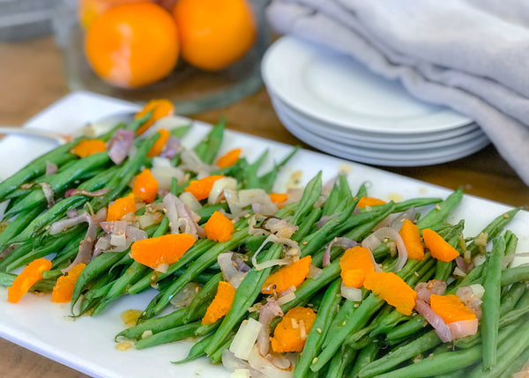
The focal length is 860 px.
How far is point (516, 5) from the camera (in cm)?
73.0
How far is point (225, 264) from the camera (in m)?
0.551
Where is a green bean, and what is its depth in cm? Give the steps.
Pixel: (492, 302)
Opposite edges: (487, 367), (496, 237)
Apparent size = sqrt((496 - 487)^2 + (367 - 237)^2) = 130 px
Real size: about 7.6 cm
Depth = focal length * real size / apparent size = 860 * 7.6 / 130 = 50.3 cm
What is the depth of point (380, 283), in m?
0.521
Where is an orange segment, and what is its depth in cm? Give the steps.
Pixel: (161, 249)
Opposite edges: (130, 255), (196, 240)
Apparent size = sqrt((196 - 130)^2 + (255 - 240)^2) = 68 px
Real size: about 4.3 cm
Depth = focal length * real size / apparent size = 860 * 4.3 / 68 = 54.4 cm
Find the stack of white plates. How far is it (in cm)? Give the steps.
Pixel: (361, 110)
Opposite edges: (262, 70), (472, 152)
Apparent size = sqrt((472 - 262)^2 + (152 - 70)^2) = 225 px
Real size: about 18.3 cm
Depth = focal length * real size / apparent size = 860 * 18.3 / 225 = 69.9 cm
